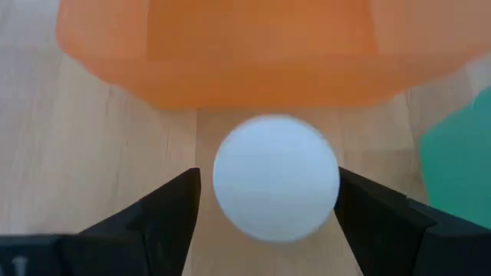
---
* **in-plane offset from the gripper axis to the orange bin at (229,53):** 2.2 cm left, 5.0 cm up
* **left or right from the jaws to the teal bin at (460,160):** right
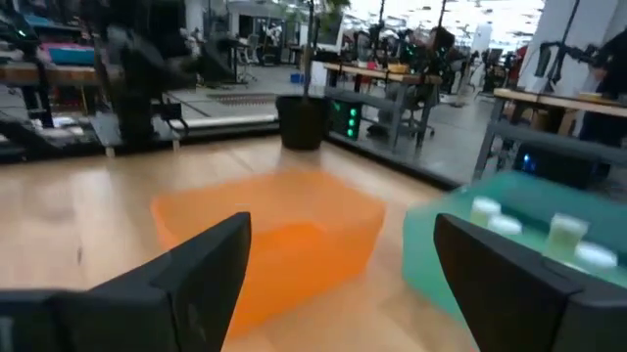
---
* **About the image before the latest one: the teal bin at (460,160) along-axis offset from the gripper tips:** 2.0 cm
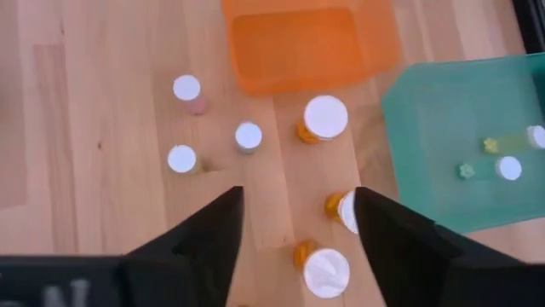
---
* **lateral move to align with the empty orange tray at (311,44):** 3.8 cm right
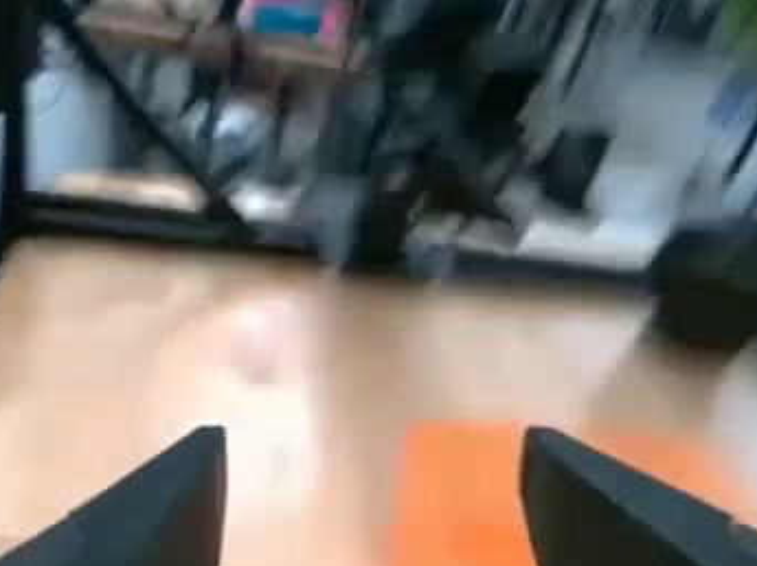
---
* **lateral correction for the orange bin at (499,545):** 11.0 cm right
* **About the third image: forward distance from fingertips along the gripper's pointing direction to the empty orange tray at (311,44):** 28.9 cm
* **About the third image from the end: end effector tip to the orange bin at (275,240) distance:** 24.5 cm
